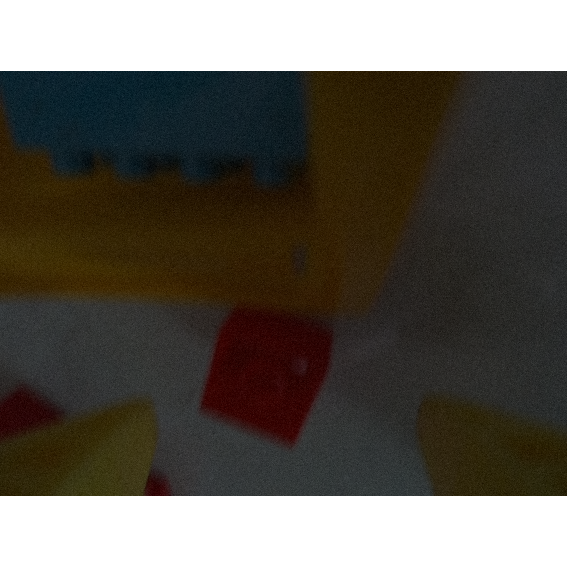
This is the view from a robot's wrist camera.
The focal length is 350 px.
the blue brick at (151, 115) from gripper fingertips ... 8 centimeters
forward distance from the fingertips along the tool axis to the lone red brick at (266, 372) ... 1 centimeter
